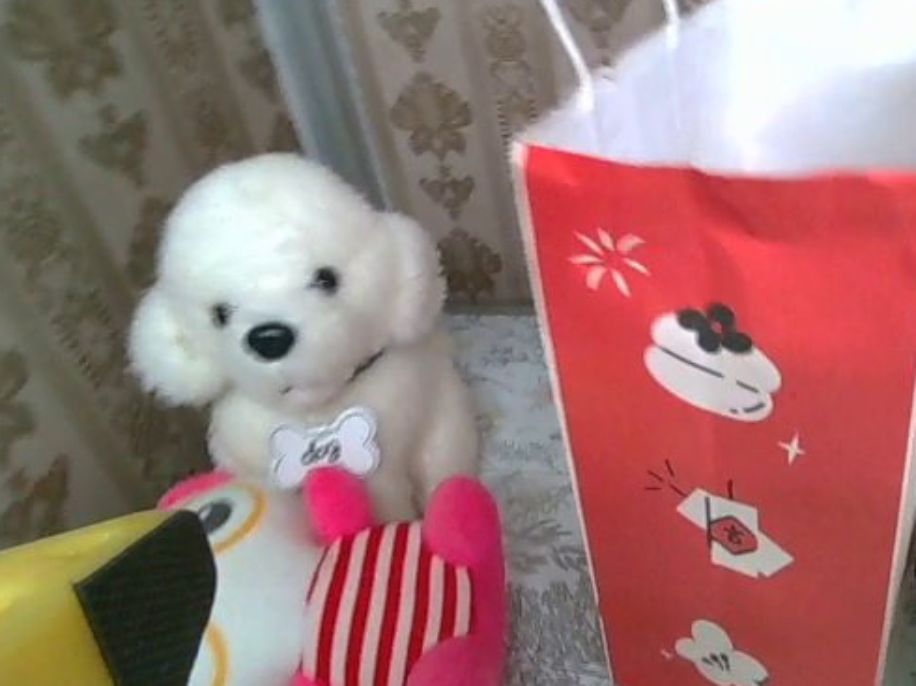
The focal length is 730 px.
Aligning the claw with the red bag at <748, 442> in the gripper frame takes 57 mm to the right and 68 mm down.
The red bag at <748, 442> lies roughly 137 mm from the fingertips.
